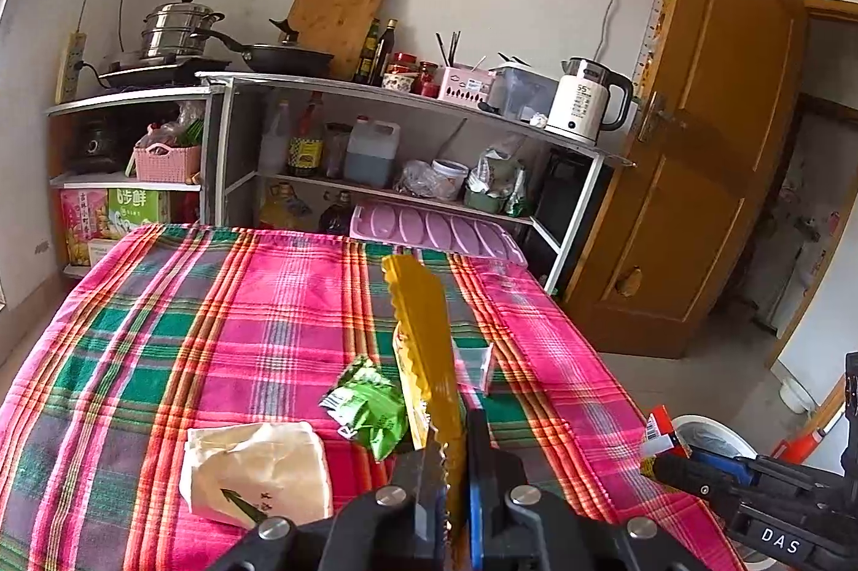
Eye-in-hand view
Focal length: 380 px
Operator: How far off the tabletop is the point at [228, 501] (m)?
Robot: 0.019 m
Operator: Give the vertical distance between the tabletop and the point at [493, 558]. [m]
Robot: 0.136 m
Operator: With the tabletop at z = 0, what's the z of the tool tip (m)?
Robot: 0.109 m
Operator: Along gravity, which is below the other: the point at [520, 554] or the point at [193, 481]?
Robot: the point at [193, 481]
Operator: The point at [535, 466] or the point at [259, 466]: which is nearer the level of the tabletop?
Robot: the point at [535, 466]
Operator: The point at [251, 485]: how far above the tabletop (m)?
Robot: 0.025 m
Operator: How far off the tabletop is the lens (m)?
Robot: 0.206 m
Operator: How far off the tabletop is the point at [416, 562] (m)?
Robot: 0.132 m
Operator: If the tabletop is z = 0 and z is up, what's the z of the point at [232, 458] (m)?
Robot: 0.033 m
